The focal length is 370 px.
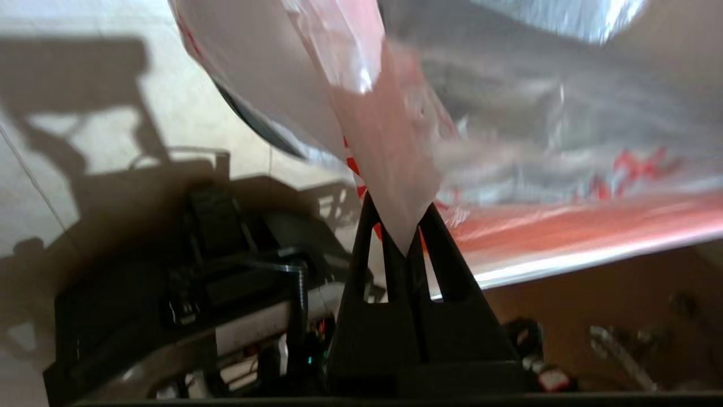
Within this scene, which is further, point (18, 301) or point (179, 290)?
point (18, 301)

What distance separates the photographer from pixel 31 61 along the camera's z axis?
36.4 centimetres

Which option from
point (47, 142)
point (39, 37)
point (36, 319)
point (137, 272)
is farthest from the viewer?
point (36, 319)

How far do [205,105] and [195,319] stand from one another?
0.28 meters

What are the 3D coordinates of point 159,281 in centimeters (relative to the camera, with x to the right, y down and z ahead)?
(-25.5, 9.2, 46.1)

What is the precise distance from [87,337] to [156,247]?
17.0cm

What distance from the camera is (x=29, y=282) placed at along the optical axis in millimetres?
564

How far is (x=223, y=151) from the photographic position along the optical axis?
1.837 feet

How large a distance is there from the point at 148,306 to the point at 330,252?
0.25m

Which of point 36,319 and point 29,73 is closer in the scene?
point 29,73

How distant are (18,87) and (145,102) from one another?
0.370 ft

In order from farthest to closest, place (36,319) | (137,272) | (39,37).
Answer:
(36,319), (137,272), (39,37)

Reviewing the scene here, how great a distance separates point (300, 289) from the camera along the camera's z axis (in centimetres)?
45.5

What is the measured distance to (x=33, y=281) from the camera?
22.20 inches

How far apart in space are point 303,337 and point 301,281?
0.09 m

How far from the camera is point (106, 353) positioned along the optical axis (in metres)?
0.42

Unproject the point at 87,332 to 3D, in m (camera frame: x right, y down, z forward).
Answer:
(-0.344, 0.154, 0.456)

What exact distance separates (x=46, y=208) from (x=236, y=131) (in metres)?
0.27

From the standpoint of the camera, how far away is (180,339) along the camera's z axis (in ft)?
1.33

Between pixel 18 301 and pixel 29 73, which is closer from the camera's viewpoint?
pixel 29 73

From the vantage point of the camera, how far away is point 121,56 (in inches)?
15.67

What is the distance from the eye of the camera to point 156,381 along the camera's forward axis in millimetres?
439

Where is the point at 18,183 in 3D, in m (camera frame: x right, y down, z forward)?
(-0.418, -0.031, 0.445)
